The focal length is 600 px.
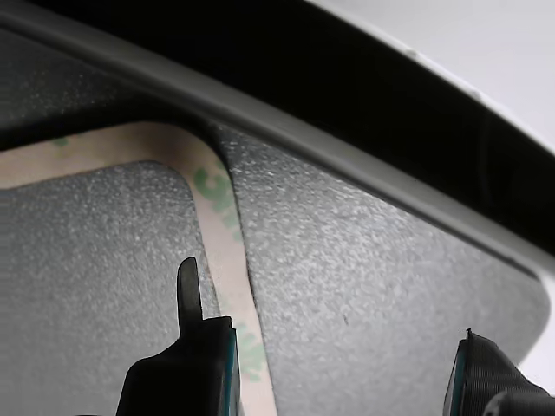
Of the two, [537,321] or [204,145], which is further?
[537,321]

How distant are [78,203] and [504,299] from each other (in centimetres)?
13.6

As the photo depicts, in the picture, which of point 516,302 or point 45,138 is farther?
point 516,302

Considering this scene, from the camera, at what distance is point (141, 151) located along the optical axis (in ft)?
0.483

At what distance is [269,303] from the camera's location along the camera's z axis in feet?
0.571

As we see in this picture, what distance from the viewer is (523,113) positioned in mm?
189

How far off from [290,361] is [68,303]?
0.234ft

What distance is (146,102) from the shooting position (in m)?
0.146

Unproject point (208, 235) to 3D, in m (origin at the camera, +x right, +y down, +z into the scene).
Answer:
(-0.021, 0.004, 0.160)

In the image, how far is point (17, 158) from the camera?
14.2 cm

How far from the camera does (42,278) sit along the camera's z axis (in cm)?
16.3

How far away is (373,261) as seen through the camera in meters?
0.173

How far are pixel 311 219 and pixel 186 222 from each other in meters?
0.034

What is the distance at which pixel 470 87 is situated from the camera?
0.608 ft

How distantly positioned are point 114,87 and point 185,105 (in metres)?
0.019

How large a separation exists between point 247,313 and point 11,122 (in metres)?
0.087

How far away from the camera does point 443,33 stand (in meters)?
0.176

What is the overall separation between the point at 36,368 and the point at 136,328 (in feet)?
0.138

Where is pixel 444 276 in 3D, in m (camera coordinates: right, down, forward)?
(0.048, 0.017, 0.178)

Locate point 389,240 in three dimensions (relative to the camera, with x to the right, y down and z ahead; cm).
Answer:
(2.9, 0.5, 17.1)

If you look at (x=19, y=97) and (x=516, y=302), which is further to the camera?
(x=516, y=302)
